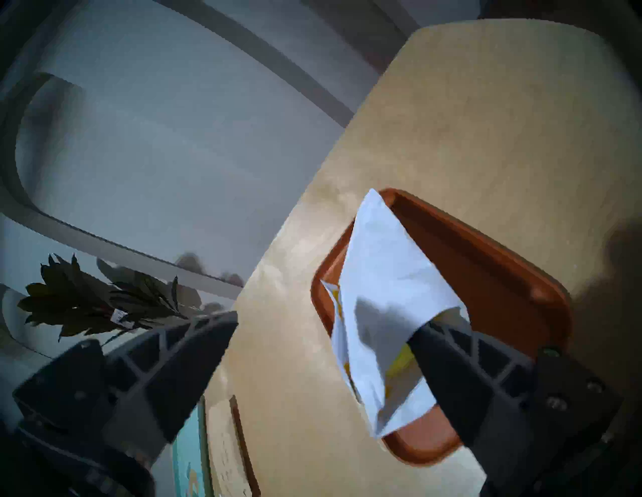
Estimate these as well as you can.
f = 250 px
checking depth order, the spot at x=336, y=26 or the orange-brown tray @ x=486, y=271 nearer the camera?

orange-brown tray @ x=486, y=271

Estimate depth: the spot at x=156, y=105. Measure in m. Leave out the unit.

1.001

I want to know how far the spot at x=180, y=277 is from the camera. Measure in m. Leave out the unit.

1.492

